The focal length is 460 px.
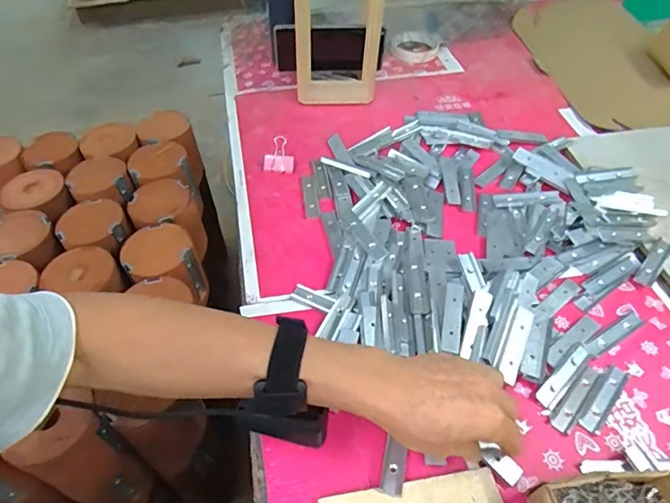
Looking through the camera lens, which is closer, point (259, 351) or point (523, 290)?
point (259, 351)

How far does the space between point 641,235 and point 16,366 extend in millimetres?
622

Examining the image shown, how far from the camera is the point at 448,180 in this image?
621 millimetres

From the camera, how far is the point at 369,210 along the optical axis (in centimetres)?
56.0

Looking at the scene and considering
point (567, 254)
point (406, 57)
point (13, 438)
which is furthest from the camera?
point (406, 57)

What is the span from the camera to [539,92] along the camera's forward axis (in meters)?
0.771

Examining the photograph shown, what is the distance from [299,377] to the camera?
305 mm

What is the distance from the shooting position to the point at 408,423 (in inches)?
12.07

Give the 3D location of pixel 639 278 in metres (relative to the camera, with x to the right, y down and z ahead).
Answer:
(0.339, 0.030, 0.522)

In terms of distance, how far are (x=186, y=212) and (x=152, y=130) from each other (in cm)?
17.6

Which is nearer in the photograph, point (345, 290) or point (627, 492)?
point (627, 492)

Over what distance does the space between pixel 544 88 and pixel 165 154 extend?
0.619 m

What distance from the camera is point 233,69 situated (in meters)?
0.818

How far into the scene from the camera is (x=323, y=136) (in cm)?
70.0

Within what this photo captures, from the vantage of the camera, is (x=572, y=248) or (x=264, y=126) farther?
(x=264, y=126)

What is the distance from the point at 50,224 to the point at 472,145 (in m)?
0.574

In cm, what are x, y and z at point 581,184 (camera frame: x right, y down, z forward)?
(31.8, -8.7, 60.3)

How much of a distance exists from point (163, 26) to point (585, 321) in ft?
8.630

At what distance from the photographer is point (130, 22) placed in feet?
8.046

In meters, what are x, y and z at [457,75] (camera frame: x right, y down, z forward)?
(0.216, -0.311, 0.818)

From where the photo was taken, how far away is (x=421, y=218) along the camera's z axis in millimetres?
562

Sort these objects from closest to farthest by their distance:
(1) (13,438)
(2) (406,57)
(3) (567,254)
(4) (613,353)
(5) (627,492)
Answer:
(1) (13,438) → (5) (627,492) → (4) (613,353) → (3) (567,254) → (2) (406,57)

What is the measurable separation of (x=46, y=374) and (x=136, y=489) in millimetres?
312
